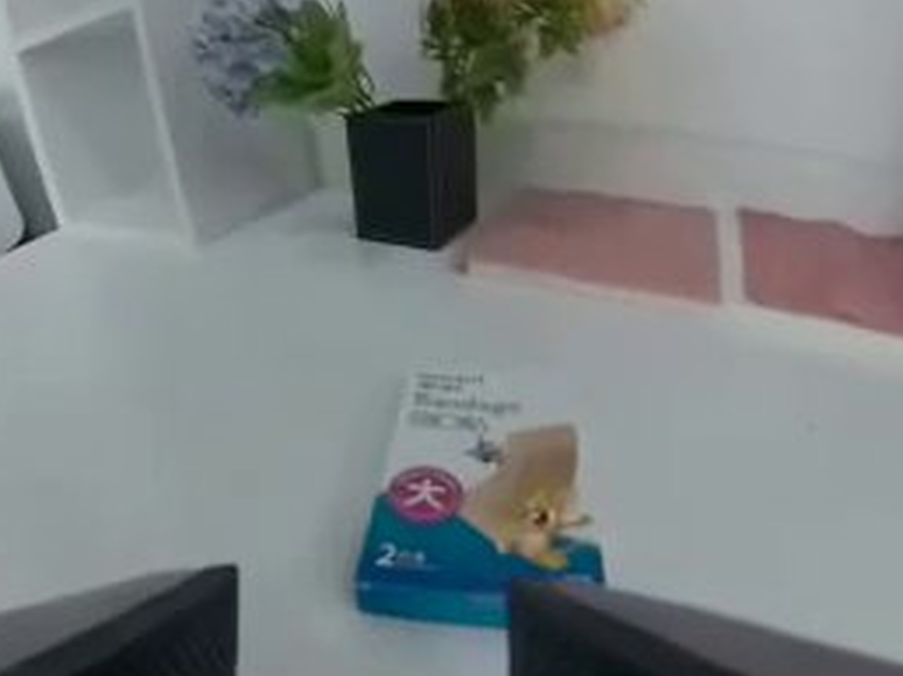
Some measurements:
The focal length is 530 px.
Question: Does the box at (481, 506) stretch wider than 100 mm? Reply YES or NO.
Answer: NO

Question: The box at (481, 506) is how far from the camera? Use mm.
Answer: about 205 mm

